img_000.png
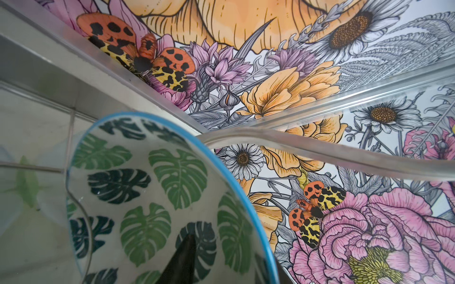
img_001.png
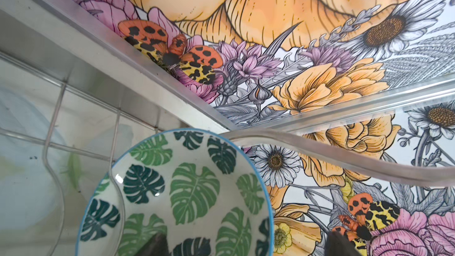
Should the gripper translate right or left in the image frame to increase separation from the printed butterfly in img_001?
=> right
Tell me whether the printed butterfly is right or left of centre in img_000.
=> right
